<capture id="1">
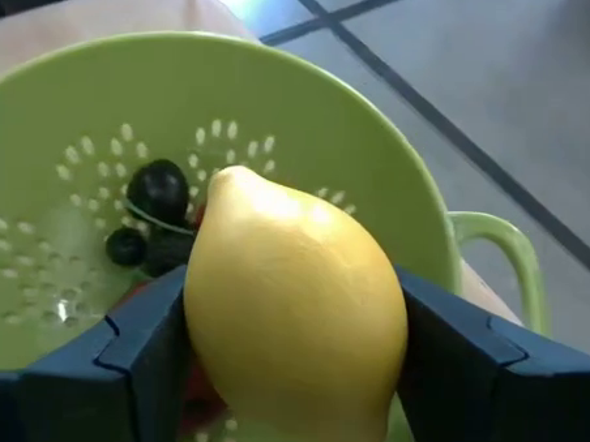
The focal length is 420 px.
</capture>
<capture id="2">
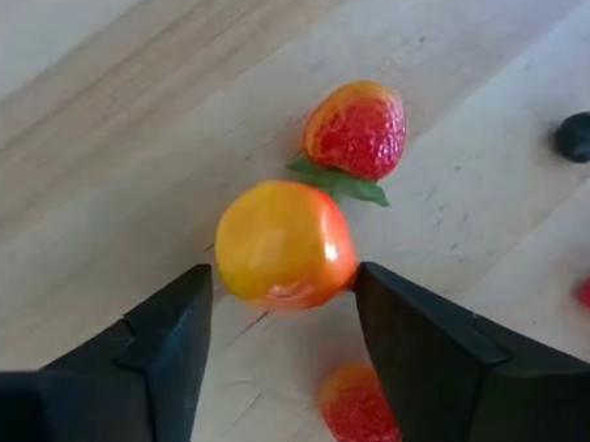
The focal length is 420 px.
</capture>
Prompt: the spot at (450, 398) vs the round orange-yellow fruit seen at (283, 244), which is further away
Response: the round orange-yellow fruit seen at (283, 244)

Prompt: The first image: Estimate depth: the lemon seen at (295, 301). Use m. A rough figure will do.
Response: It's about 0.08 m away.

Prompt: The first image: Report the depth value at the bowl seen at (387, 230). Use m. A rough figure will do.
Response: Maybe 0.14 m.

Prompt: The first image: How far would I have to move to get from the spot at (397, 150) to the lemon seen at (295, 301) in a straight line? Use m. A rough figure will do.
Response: ~0.07 m

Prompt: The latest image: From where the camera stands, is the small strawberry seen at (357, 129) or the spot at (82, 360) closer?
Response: The spot at (82, 360) is closer to the camera.

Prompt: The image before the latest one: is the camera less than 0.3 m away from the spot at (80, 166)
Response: Yes.

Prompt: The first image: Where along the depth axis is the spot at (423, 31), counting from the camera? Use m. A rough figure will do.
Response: It's 1.89 m away.

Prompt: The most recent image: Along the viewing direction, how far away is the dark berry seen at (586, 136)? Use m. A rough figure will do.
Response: Estimated at 0.13 m.

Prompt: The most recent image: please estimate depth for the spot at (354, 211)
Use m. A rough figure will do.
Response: 0.12 m, roughly.

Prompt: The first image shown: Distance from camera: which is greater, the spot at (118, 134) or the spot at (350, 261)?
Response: The spot at (118, 134) is further.

